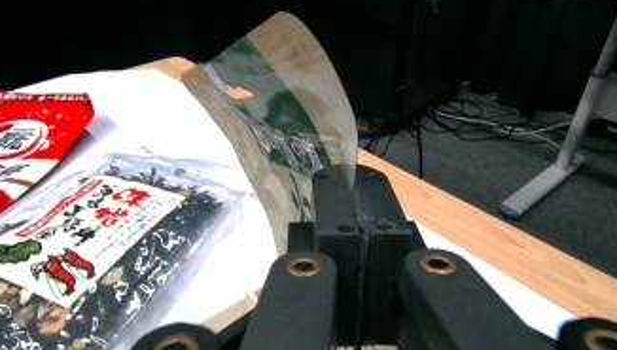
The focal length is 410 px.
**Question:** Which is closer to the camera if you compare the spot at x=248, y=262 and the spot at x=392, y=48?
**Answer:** the spot at x=248, y=262

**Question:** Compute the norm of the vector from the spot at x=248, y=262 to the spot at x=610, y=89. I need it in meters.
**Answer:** around 1.48 metres

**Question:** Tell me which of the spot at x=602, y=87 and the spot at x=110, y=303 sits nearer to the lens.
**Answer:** the spot at x=110, y=303

